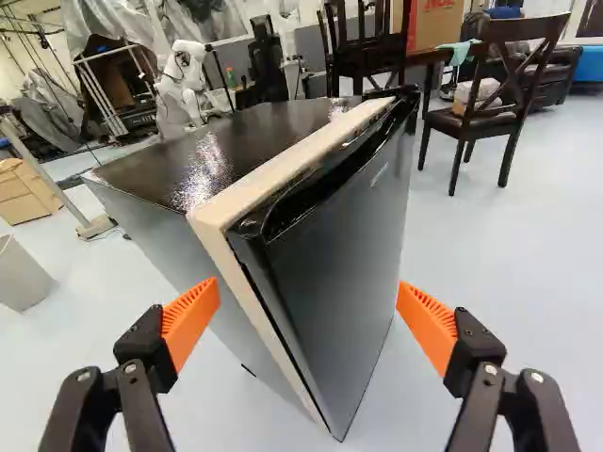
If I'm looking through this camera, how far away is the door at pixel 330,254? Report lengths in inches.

I'd say 10.4 in.

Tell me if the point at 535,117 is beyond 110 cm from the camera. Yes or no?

Yes.

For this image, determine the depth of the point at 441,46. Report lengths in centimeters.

The point at 441,46 sits about 184.9 cm away.

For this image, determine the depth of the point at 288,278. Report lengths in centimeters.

Approximately 20.8 cm.

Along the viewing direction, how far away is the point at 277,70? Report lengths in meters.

Looks like 2.112 m.

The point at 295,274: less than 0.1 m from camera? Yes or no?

No.

